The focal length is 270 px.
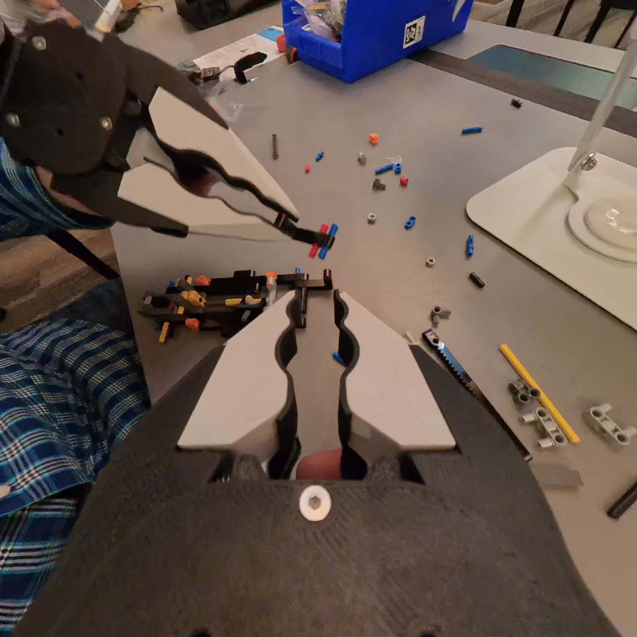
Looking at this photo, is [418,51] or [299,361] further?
[418,51]

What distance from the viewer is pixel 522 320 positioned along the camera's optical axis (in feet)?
0.712

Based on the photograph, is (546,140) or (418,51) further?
(418,51)

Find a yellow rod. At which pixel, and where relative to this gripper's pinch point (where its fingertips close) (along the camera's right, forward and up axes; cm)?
(555, 412), offset (15.7, 2.6, -7.8)

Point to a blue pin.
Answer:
[338,358]

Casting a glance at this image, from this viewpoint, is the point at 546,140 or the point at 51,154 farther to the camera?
the point at 546,140

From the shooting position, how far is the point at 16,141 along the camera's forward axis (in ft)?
0.454

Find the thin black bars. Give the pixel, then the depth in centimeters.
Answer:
(310, 284), 25.5 centimeters

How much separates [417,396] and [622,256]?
0.278 meters

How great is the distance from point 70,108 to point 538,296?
340mm

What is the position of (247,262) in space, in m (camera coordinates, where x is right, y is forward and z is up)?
(-0.079, 0.297, 0.063)

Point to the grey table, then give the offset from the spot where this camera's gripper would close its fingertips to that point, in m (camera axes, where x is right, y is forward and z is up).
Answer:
[344, 103], offset (0.043, 0.285, 0.337)

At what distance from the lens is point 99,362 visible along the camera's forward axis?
25.7 cm

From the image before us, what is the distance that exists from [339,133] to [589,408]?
42.7 centimetres

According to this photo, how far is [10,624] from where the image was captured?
117 millimetres

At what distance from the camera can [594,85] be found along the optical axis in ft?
1.179

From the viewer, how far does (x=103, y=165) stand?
0.500ft

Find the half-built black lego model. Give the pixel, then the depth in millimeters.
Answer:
(220, 303), 263 millimeters

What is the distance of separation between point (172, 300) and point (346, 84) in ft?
1.586

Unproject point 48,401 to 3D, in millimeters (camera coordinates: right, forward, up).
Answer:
(-206, 204, -63)

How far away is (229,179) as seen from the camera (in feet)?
0.543

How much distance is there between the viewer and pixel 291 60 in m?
0.565
